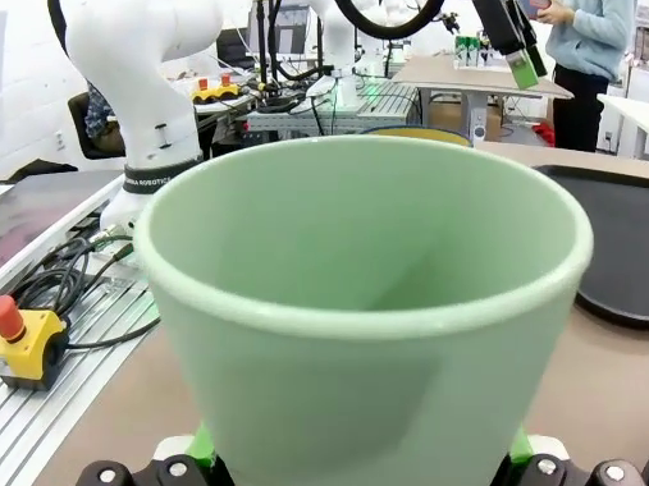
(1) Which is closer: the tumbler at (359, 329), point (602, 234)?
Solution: tumbler at (359, 329)
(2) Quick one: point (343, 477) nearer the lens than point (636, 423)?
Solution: yes
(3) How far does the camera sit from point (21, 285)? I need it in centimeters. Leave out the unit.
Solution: 59.5
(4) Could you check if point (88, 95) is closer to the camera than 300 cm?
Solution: yes
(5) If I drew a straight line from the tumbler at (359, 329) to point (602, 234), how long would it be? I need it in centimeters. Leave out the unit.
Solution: 44.6
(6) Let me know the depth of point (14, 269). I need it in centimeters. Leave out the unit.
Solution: 59.2
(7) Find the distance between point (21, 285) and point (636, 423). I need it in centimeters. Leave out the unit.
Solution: 75.1
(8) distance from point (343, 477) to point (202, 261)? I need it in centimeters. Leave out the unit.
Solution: 5.8
